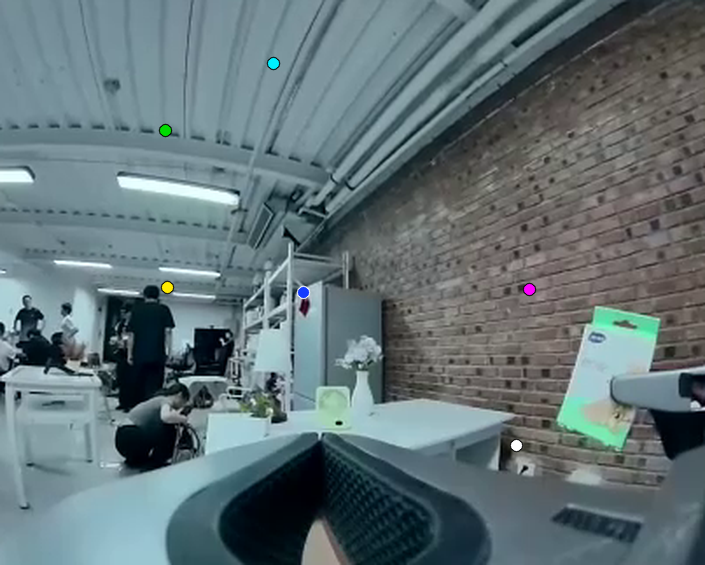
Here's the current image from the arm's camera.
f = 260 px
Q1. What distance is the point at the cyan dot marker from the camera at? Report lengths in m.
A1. 1.47

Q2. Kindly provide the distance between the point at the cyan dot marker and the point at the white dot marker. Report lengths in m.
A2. 2.66

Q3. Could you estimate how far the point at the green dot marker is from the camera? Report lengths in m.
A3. 1.79

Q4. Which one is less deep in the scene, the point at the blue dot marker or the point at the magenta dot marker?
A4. point at the magenta dot marker

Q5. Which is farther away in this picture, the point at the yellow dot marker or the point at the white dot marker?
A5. point at the yellow dot marker

